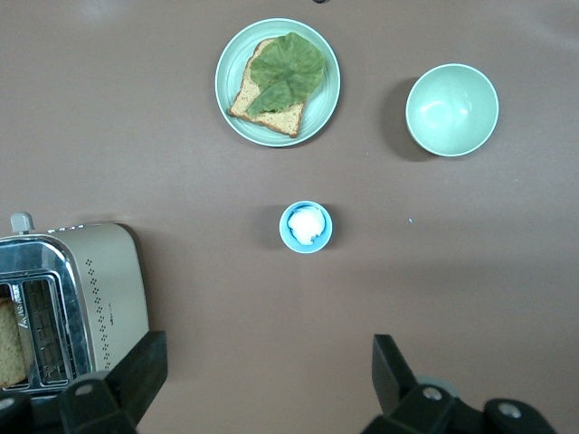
Suppose someone at the camera is told the toaster @ 109,289 is leftward of the duller grey-blue cup @ 306,226. Were they told the truth? Format: JSON
=> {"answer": "yes"}
In standard pixel coordinates, does the duller grey-blue cup @ 306,226 have a smaller x-coordinate than the toaster @ 109,289? Format: JSON
=> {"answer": "no"}
